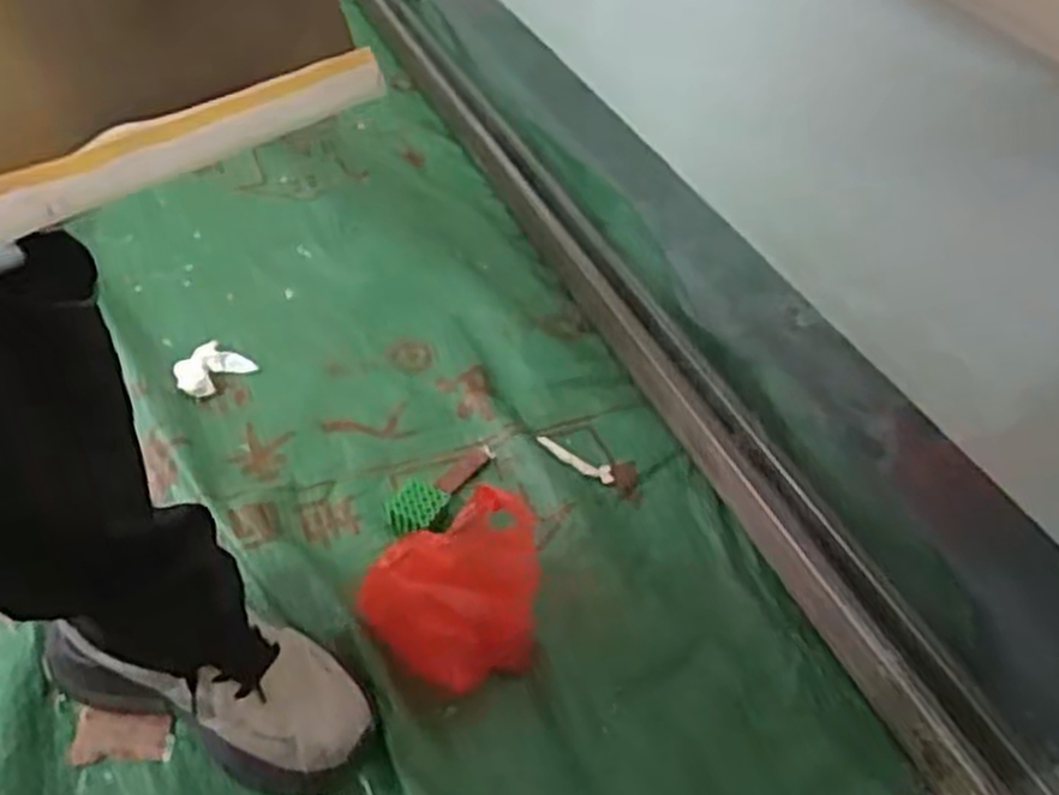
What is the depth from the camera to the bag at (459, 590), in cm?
77.1
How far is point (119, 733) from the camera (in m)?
0.70
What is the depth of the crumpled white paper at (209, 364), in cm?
100.1
